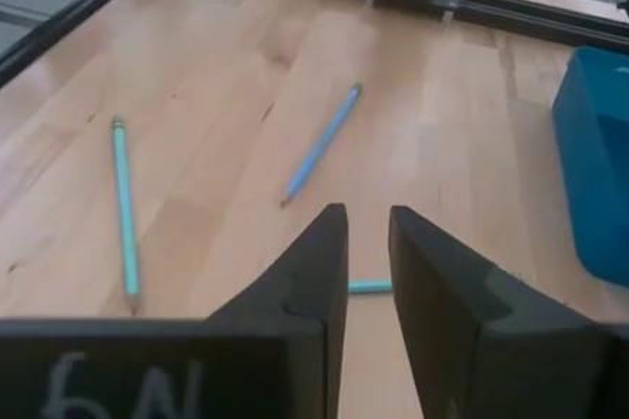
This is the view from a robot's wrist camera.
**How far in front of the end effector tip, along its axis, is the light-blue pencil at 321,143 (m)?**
The gripper's remaining advance to be level with the light-blue pencil at 321,143 is 0.290 m.

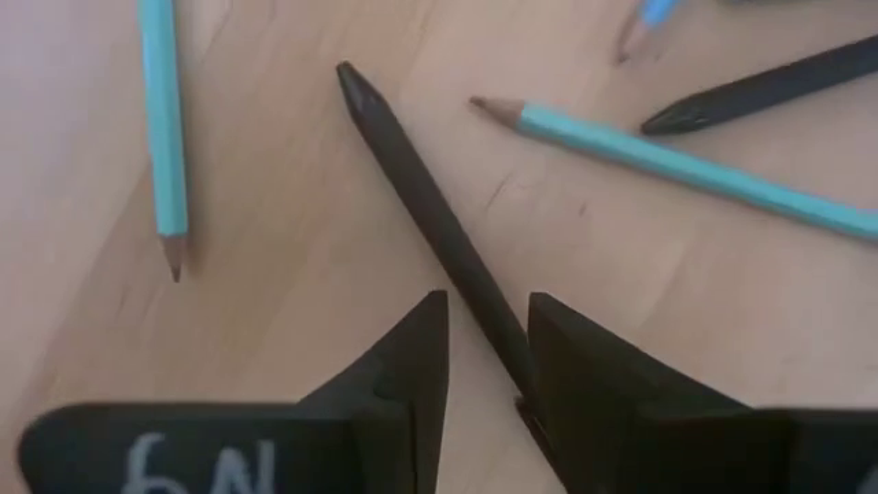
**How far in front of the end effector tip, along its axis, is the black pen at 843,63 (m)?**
The gripper's remaining advance to be level with the black pen at 843,63 is 0.040 m.

